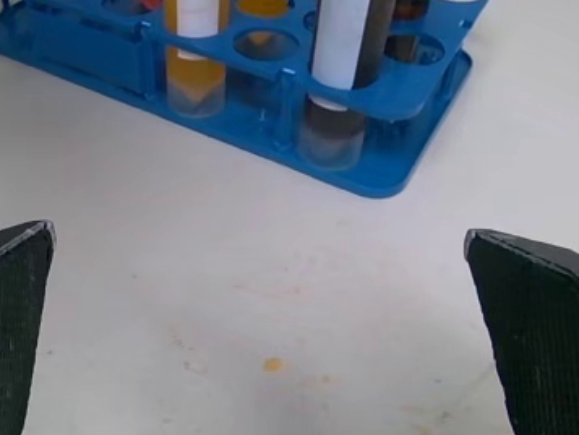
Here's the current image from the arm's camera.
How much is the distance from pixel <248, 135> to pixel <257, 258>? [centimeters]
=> 6.7
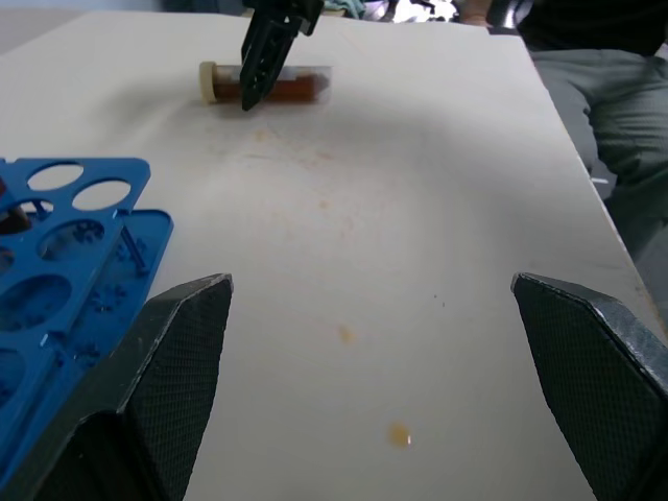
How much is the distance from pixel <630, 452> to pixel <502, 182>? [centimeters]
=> 25.1
